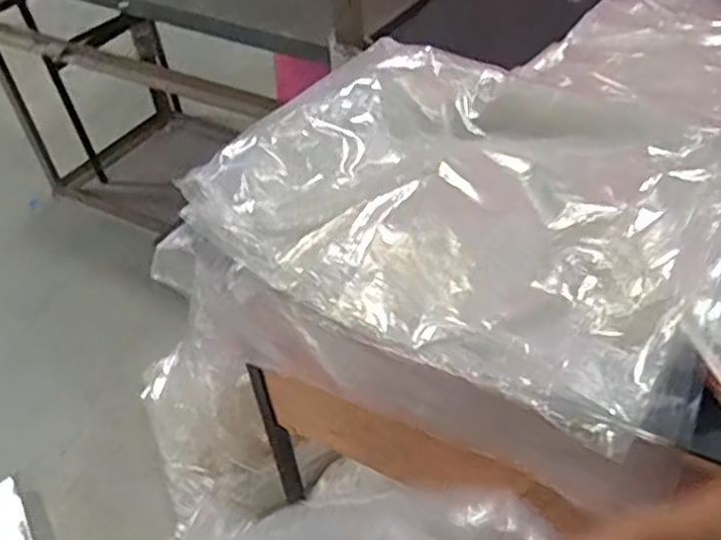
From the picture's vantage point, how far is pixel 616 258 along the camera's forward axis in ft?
2.51

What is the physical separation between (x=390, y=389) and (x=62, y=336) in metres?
1.42

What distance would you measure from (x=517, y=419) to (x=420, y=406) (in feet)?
0.40

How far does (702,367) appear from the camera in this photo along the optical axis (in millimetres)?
656

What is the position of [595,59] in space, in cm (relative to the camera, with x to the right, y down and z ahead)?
(37.9, -33.9, 114.8)

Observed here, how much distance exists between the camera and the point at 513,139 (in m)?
0.97

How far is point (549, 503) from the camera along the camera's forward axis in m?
0.83

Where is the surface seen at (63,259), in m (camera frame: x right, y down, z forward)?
(-0.929, -0.032, 2.399)

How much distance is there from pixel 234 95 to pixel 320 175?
2.879 feet

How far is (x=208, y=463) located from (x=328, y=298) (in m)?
0.82

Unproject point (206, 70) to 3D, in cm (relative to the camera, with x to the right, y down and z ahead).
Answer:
(-52.1, -68.2, 258.2)

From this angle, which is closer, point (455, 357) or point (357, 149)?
point (455, 357)

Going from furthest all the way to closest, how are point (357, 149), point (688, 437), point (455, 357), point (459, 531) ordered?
point (357, 149) → point (455, 357) → point (688, 437) → point (459, 531)

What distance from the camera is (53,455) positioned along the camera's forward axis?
6.027 ft

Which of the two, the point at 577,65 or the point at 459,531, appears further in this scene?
the point at 577,65

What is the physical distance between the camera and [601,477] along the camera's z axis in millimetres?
666

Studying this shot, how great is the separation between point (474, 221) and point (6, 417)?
5.014ft

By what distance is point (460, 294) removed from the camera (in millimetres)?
773

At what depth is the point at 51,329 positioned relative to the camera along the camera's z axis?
78.25 inches

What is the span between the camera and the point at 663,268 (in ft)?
2.46

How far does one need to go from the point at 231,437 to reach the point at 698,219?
3.266 ft

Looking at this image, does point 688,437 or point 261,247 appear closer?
point 688,437

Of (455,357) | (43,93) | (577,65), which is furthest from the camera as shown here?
(43,93)
